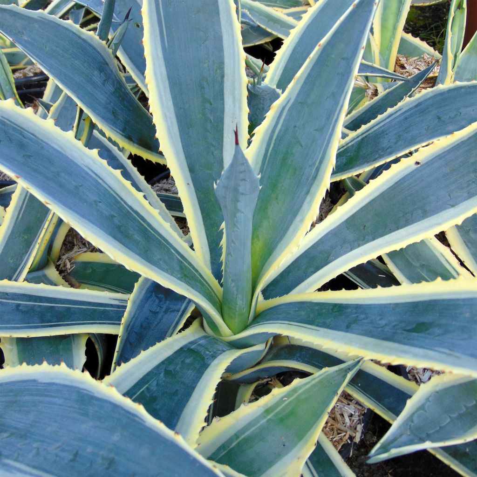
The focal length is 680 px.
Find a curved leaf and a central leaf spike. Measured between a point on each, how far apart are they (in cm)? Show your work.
Curved leaf: pixel (176, 378), depth ≈ 84.1 cm
Central leaf spike: pixel (238, 237), depth ≈ 80.1 cm
Difference in the image plane ≈ 18.9 cm
Depth difference = 84.1 − 80.1 = 4.0 cm
Distance = √(difference in the image plane² + depth difference²) = √(18.9² + 4.0²) = 19.3 cm
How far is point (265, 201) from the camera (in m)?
0.89
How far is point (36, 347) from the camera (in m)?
1.00
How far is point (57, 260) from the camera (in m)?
1.18
